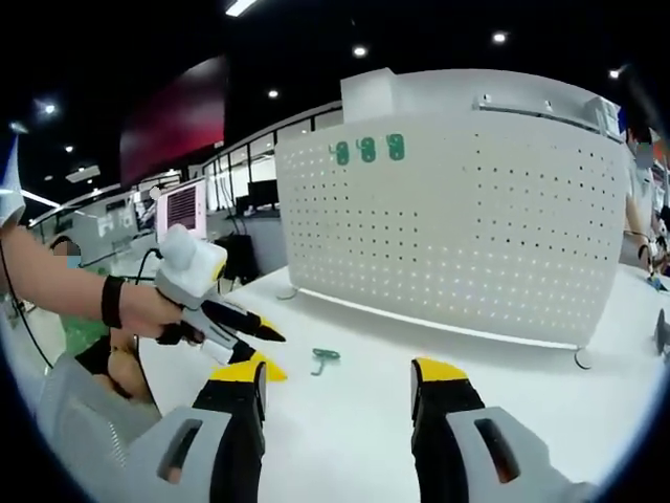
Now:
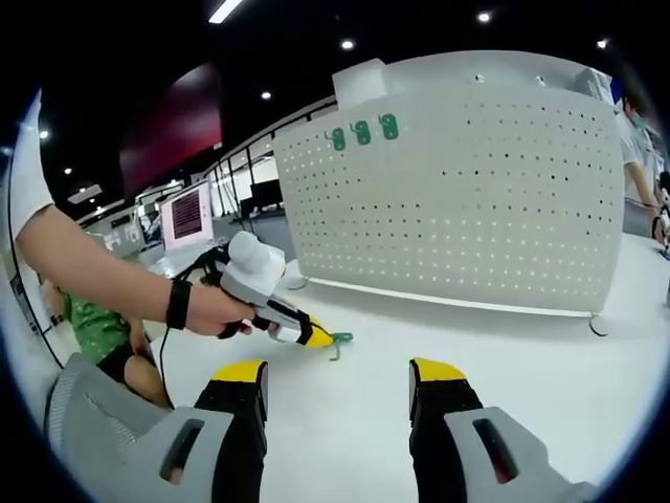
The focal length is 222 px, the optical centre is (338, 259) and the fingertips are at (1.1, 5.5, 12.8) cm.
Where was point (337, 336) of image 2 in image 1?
[324, 353]
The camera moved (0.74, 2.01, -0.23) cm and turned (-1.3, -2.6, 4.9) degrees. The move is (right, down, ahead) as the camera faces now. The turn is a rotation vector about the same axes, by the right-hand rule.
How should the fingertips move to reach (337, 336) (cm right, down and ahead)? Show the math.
In image 1: (324, 353)
Lens distortion: too large to triangulate
Estimated depth ≈ 32.8 cm
Right of the camera ≈ -0.2 cm
Down from the camera ≈ 12.0 cm
Offset = (right, down, depth) - fingertips = (-0.2, 12.0, 32.8) - (1.1, 5.5, 12.8) = (-1.3, 6.5, 20.0) cm
Is that point where the fingertips would close? no
